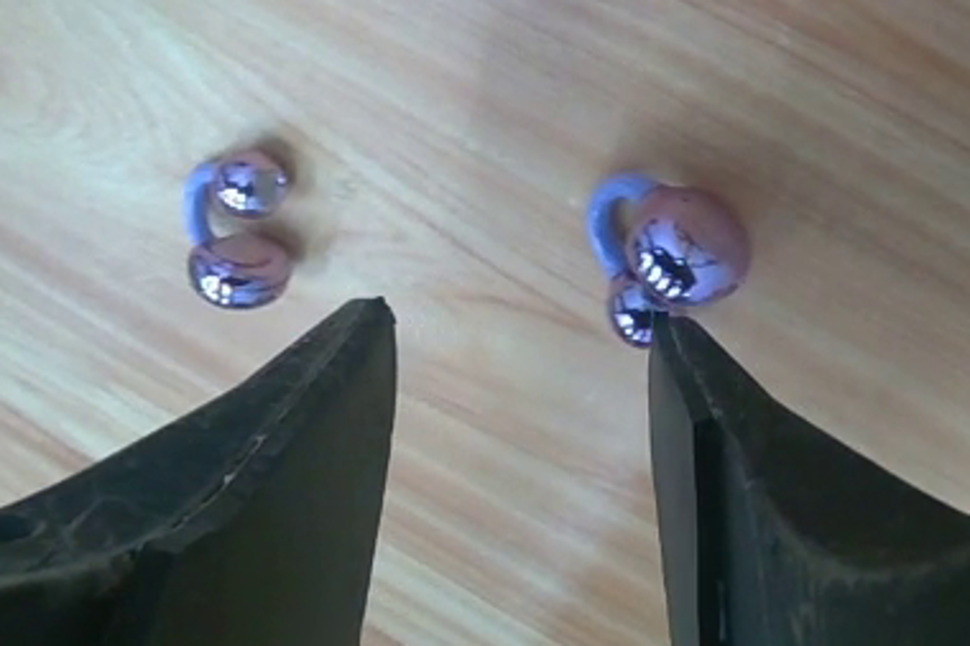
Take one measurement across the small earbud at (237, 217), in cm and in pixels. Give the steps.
Real span ≈ 2.8 cm
Edge pixels: (235, 154), (240, 308)
Span in the image = √((240 - 235)² + (308 - 154)²) = 154 px
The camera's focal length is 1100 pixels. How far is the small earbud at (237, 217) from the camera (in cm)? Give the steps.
Distance from the camera = focal length × real span / span in the image = 1100 × 2.8 / 154 = 20.0 cm
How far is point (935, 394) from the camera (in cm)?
16.9
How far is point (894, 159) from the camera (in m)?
0.154
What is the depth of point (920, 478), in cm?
17.8
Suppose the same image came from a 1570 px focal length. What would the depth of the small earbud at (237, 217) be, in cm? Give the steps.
Distance from the camera = focal length × real span / span in the image = 1570 × 2.8 / 154 = 28.5 cm
